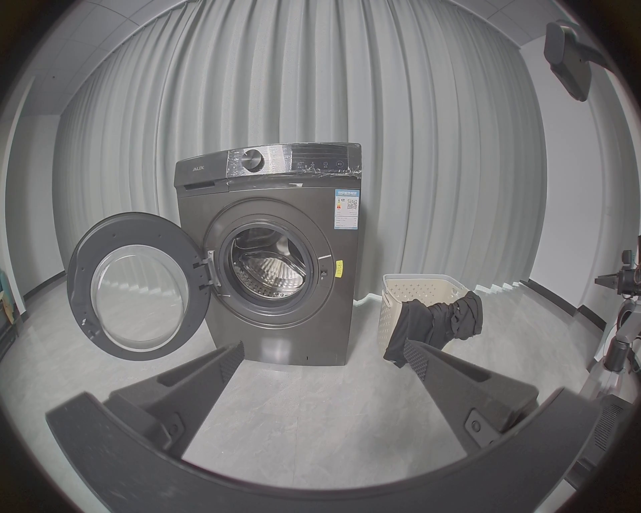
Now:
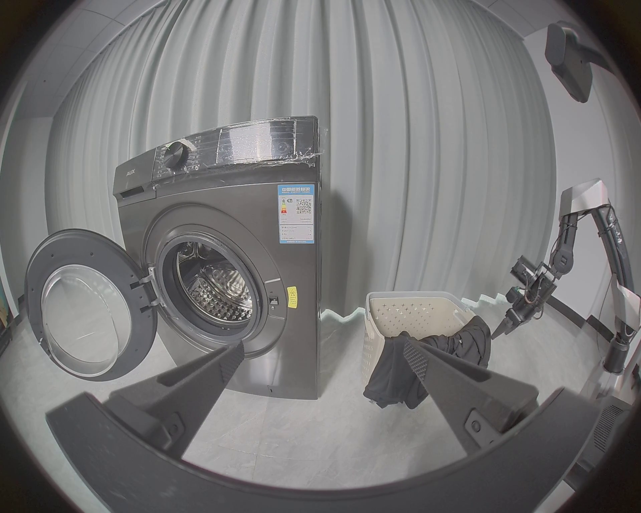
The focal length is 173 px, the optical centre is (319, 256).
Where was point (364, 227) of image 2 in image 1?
[375, 223]
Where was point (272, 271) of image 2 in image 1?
[325, 250]
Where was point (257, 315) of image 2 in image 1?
[308, 286]
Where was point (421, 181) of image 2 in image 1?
[423, 184]
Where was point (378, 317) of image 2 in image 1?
[391, 293]
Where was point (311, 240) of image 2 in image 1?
[356, 227]
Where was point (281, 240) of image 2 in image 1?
[335, 227]
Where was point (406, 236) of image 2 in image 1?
[410, 231]
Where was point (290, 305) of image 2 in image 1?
[337, 275]
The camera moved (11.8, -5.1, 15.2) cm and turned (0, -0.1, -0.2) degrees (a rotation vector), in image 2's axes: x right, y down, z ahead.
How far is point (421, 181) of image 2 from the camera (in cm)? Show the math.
Same point in image 1: (423, 184)
Lens distortion: too large to triangulate
Depth by eye ≈ 79.3 cm
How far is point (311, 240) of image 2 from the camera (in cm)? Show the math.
Same point in image 1: (356, 227)
Lens distortion: small
Corrected for the turn = (356, 227) rotated by (0, 0.1, 0.2) degrees = (356, 227)
Parallax in x = 356 − 311 = 45 px
Pixels from centre = 356 − 319 = 37 px
Depth = (focal length × move right − pixels from centre × move ahead) / parallax = (173 × 11.8 − 37 × 15.2) / 45 = (2041.4 − 562.4) / 45 = 1479 / 45 = 32.9 cm
